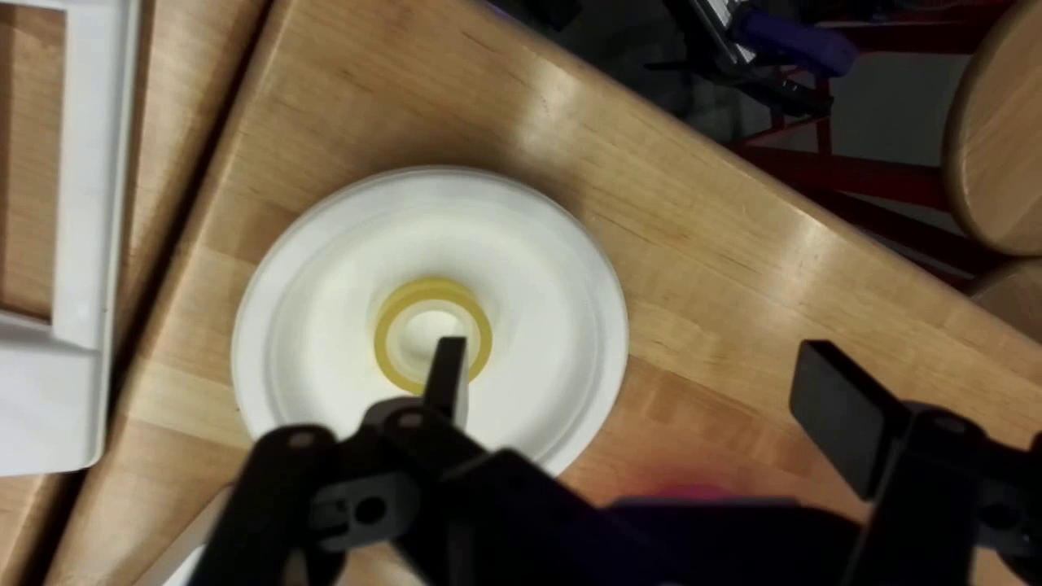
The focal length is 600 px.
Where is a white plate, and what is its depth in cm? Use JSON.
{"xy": [562, 325], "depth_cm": 25.3}
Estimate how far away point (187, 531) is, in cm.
25.6
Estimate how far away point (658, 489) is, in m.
0.32
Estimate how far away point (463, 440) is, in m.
0.11
